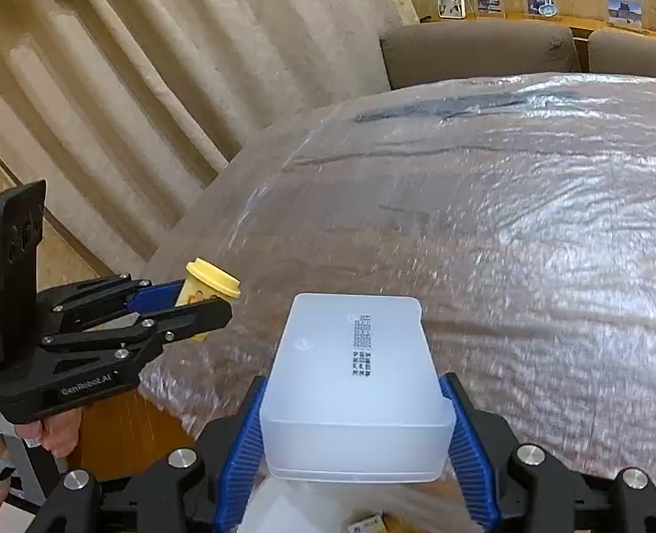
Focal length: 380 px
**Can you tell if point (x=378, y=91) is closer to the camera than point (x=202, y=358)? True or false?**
False

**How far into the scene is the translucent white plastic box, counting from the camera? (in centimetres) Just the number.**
11.7

